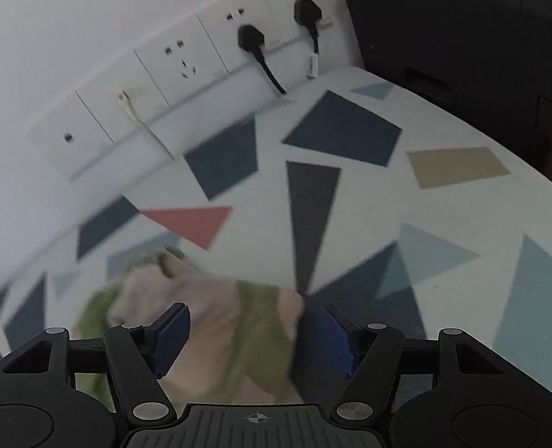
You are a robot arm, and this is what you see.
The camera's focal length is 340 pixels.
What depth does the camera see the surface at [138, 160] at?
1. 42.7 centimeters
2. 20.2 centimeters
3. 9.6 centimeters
1. 42.7 centimeters
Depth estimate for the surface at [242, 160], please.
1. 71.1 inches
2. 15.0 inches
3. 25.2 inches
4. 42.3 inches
2. 15.0 inches
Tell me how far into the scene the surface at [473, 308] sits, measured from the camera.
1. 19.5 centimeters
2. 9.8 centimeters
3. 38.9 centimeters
1. 19.5 centimeters
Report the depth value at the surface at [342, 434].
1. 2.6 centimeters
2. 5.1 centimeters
2. 5.1 centimeters
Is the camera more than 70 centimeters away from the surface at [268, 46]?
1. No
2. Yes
1. No
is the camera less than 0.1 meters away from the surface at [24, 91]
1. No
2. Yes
1. No
